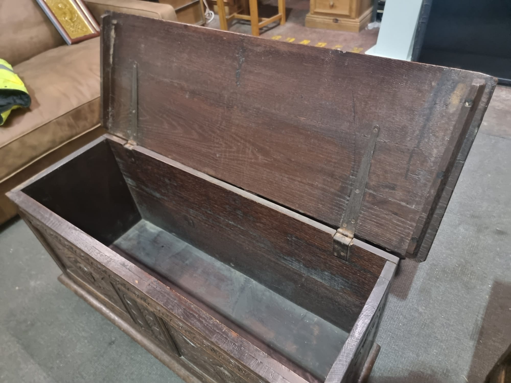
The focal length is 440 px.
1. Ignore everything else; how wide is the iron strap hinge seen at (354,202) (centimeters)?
3.5
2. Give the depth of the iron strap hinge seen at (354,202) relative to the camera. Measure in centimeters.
118.0
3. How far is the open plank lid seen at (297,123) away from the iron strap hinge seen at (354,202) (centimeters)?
27.1
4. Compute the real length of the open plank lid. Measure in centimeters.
101.4
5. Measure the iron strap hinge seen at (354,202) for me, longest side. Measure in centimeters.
37.4
